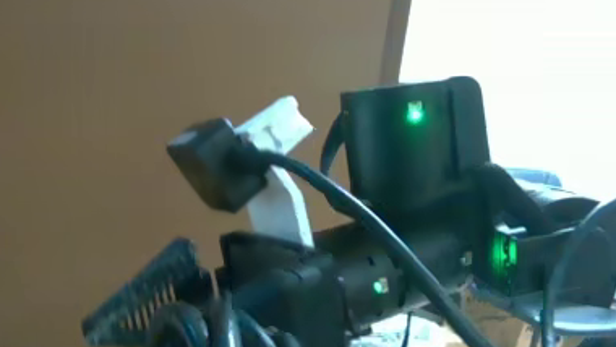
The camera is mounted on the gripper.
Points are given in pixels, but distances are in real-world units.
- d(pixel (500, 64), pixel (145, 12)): 229.4 centimeters
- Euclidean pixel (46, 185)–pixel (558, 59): 264.2 centimeters
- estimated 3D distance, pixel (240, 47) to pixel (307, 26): 10.6 centimeters
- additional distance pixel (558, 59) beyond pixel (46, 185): 201.7 centimeters
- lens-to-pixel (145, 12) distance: 77.3 centimeters
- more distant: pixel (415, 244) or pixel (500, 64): Pixel (500, 64)
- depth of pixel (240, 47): 81.1 centimeters
